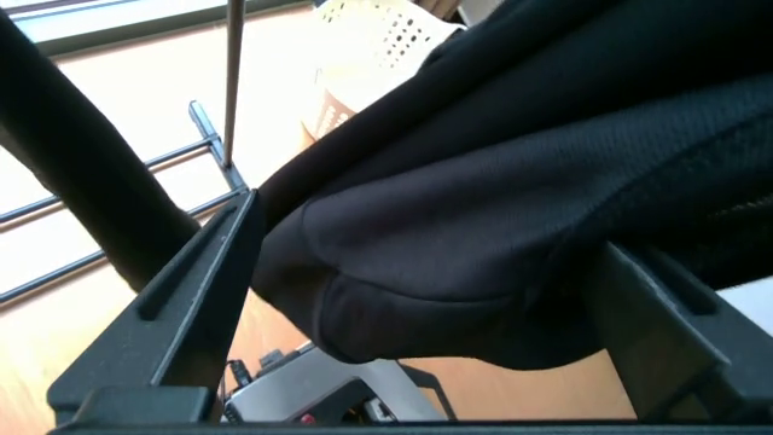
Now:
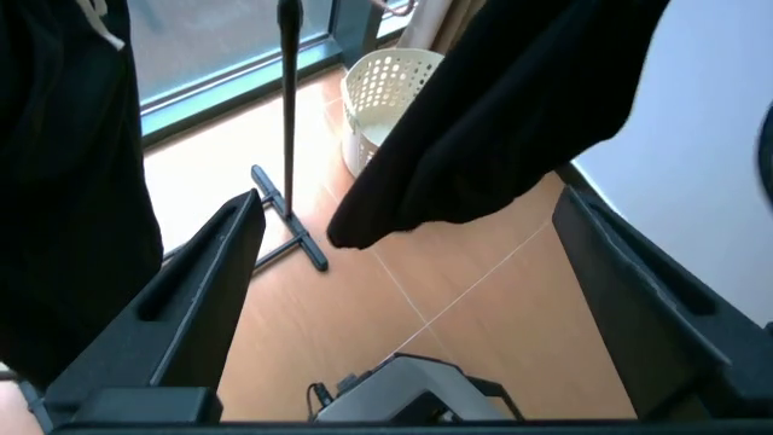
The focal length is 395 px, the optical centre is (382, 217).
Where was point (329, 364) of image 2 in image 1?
[254, 335]
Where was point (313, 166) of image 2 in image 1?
[263, 113]
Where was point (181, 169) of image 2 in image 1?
[100, 91]
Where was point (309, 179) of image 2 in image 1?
[257, 127]
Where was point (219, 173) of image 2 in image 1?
[148, 103]
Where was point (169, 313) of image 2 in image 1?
on the gripper
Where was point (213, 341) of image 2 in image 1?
on the gripper
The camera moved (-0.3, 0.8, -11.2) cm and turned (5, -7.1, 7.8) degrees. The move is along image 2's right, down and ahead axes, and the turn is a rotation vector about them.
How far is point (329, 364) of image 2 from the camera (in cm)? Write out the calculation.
In image 1: (254, 335)
Lens distortion: small
With the camera's turn undone = (254, 335) rotated by (-5, 7.1, -7.8) degrees = (322, 383)
Parallax in y = 383 - 364 = 19 px
Pixels from centre = 383 - 217 = 166 px
Depth = (focal length * move down - pixels from centre * move ahead) / parallax = (395 * 0.8 - 166 * (-11.2)) / 19 = (316 - (-1859.2)) / 19 = 2175.2 / 19 = 114.5 cm
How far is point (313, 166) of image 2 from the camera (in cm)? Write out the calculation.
In image 1: (263, 113)
Lens distortion: small
With the camera's turn undone = (263, 113) rotated by (-5, 7.1, -7.8) degrees = (306, 165)
Parallax in x = 306 - 313 = -7 px, too small to triangulate
Depth by eye ≈ 139.0 cm
